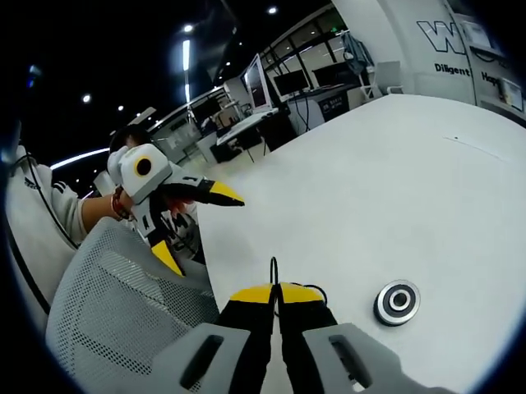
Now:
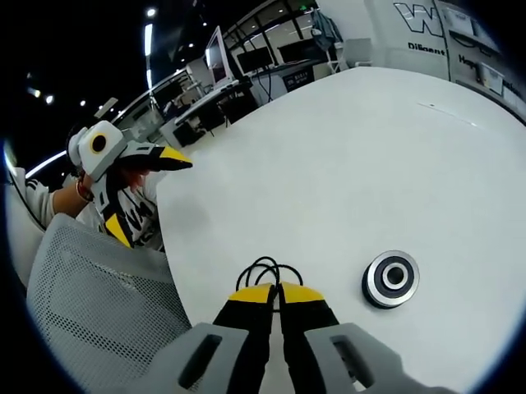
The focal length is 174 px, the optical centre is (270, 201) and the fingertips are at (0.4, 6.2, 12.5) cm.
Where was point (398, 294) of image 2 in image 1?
[402, 314]
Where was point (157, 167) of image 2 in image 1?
[204, 199]
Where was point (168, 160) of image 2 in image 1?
[219, 196]
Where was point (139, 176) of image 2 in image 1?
[182, 204]
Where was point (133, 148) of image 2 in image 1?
[179, 177]
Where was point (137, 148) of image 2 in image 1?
[184, 177]
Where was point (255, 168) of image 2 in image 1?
[292, 200]
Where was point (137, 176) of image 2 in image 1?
[180, 203]
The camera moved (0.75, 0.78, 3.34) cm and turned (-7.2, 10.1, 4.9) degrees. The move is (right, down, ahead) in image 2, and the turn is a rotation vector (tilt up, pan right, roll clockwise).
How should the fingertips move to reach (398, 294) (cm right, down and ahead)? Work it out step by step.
Same point in image 1: (402, 314)
Lens distortion: too large to triangulate
Depth by eye ≈ 7.8 cm
Right of the camera ≈ 8.3 cm
Down from the camera ≈ 6.1 cm
From the fingertips = (right, down, depth) − fingertips = (8.3, 6.1, 7.8) − (0.4, 6.2, 12.5) = (7.9, -0.1, -4.7) cm
Between the fingers? no
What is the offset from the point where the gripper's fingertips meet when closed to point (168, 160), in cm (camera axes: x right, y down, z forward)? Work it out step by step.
Same point in image 1: (219, 196)
Lens distortion: too large to triangulate
Depth by eye ≈ 18.4 cm
Right of the camera ≈ -12.5 cm
Down from the camera ≈ -5.0 cm
From the fingertips = (right, down, depth) − fingertips = (-12.5, -5.0, 18.4) − (0.4, 6.2, 12.5) = (-12.9, -11.2, 5.9) cm
Between the fingers? no
